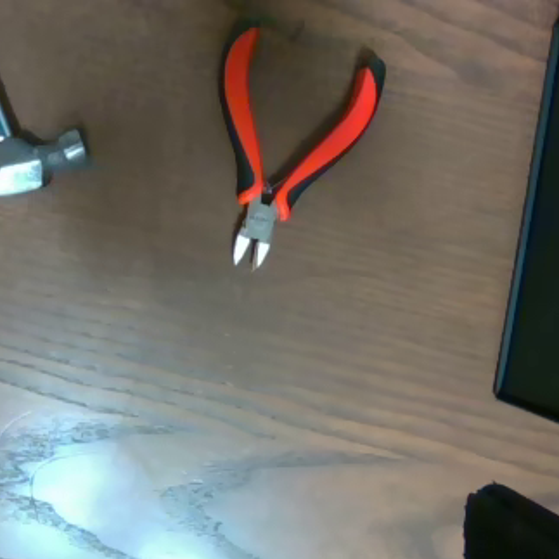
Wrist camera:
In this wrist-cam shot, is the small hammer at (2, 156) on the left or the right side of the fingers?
left

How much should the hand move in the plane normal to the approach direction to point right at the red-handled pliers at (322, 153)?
right: 5.4 centimetres, then up: 2.7 centimetres

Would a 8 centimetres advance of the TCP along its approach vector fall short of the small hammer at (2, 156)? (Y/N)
Y

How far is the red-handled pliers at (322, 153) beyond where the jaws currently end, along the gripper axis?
18.0 centimetres

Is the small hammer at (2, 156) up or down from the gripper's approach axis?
up

